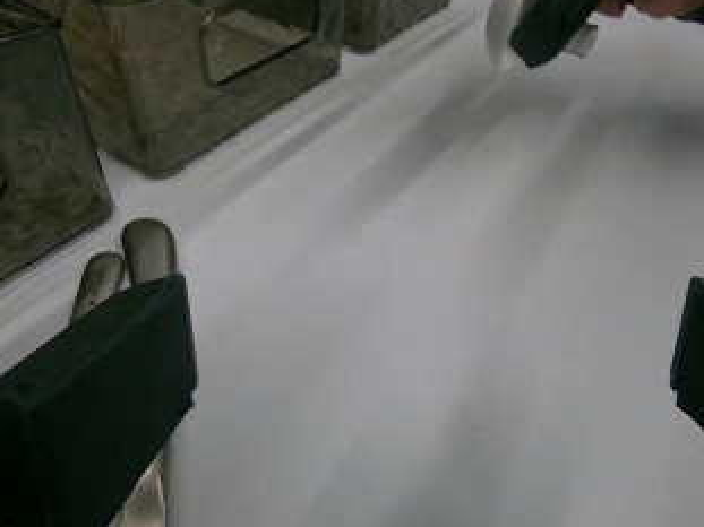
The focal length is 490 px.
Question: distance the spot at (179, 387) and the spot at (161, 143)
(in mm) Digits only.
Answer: 163

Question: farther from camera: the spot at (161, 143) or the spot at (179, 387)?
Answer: spot at (161, 143)

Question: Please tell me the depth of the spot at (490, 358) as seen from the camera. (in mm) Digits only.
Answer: 175

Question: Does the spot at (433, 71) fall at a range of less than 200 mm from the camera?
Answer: no

